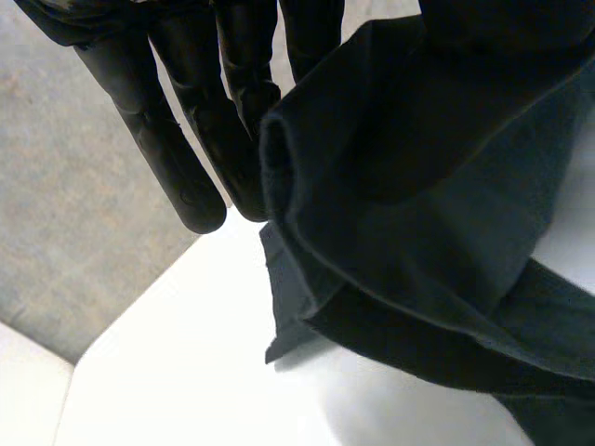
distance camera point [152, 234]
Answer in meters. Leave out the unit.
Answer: 0.734
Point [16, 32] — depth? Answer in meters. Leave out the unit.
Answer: 0.586
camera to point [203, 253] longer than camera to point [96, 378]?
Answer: yes
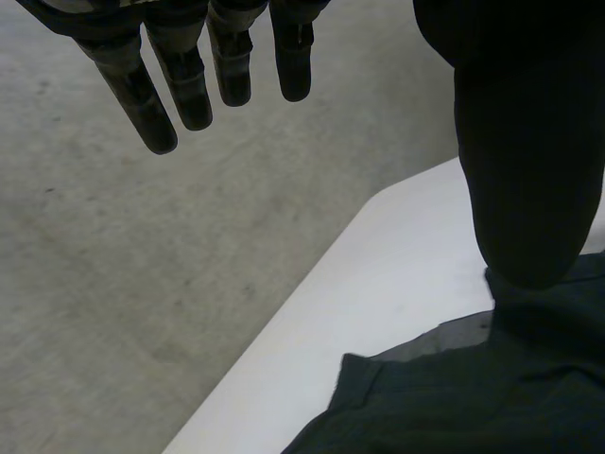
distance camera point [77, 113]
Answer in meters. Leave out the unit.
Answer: 0.632
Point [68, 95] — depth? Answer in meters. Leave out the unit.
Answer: 0.630
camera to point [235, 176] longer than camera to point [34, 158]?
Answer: yes
